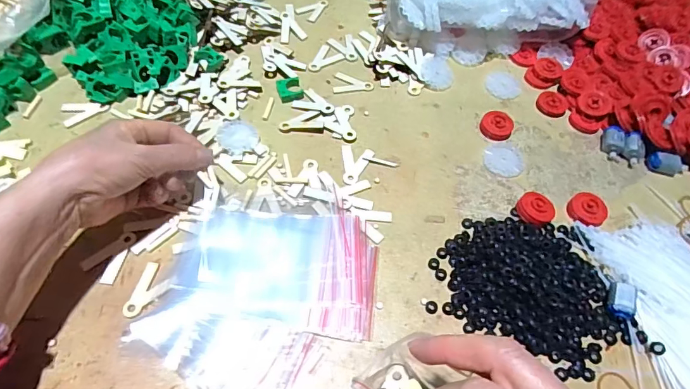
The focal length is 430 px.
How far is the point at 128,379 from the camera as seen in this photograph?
308 millimetres

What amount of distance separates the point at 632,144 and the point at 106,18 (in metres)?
0.567

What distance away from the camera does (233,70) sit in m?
0.469

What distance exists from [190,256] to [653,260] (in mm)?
392

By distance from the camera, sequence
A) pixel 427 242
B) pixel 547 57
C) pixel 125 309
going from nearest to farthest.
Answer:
pixel 125 309, pixel 427 242, pixel 547 57

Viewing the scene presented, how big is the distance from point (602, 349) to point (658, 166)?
207 mm

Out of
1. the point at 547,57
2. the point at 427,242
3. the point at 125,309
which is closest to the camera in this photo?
the point at 125,309

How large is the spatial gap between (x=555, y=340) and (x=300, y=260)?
209 millimetres

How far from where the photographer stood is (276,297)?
1.114ft

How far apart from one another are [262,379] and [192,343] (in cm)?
5.8

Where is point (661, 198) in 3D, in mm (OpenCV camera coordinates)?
(306, 4, 415)

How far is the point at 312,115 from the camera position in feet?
1.458

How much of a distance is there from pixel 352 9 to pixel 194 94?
0.766 feet

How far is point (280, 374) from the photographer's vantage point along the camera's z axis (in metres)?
0.314

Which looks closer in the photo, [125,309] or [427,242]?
[125,309]

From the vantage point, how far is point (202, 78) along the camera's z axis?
0.453 meters

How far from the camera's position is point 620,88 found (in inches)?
18.47

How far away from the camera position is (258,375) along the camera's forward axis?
0.313 m

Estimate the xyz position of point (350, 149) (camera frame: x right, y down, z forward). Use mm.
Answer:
(5, -44, 426)

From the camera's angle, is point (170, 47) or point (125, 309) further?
point (170, 47)

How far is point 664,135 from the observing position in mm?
424

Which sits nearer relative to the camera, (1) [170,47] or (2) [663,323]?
(2) [663,323]

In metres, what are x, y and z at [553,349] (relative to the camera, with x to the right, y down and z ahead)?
(0.160, 0.119, 0.329)
